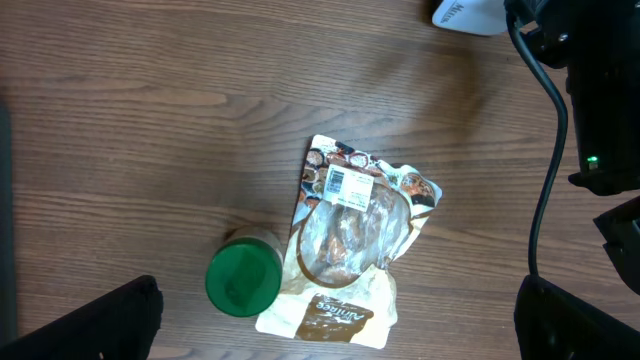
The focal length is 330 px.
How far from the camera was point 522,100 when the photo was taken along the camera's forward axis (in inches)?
15.32

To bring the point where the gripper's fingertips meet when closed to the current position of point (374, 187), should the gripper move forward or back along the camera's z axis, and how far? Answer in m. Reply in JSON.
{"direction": "forward", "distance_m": 0.249}

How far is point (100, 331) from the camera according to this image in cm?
7.5

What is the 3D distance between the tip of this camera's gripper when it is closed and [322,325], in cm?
28.5

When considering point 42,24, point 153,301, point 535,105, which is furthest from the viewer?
point 535,105

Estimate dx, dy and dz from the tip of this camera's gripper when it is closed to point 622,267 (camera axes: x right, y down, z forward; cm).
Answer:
(19.6, 2.3, 11.4)

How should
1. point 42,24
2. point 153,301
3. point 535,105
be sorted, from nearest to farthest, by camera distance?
point 153,301 < point 42,24 < point 535,105

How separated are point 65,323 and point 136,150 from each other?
31.8 cm

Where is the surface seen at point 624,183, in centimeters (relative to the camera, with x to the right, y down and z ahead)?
(19.3, 0.2, 20.5)

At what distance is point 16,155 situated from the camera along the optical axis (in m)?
0.335

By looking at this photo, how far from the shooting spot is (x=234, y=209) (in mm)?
359

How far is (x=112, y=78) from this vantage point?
1.119 feet

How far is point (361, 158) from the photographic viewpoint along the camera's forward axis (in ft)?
1.165

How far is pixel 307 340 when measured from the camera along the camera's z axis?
359 millimetres

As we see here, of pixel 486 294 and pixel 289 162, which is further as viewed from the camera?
pixel 486 294

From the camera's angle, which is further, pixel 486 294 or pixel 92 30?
pixel 486 294

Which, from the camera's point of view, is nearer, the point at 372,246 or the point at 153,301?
the point at 153,301

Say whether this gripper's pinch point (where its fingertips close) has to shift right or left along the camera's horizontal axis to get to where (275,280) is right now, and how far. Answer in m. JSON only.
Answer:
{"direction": "left", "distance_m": 0.040}

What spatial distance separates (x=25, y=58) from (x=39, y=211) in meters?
0.159

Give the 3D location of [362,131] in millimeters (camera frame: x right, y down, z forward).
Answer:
(46, -56, 370)

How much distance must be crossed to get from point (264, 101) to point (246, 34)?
75 mm

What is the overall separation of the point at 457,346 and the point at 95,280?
0.424 meters

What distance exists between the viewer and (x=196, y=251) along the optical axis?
35.7cm

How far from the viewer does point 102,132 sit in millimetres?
342

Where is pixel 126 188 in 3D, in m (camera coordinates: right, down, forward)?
(-0.210, 0.009, 0.347)

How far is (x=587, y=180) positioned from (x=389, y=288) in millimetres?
219

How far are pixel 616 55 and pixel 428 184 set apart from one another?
195mm
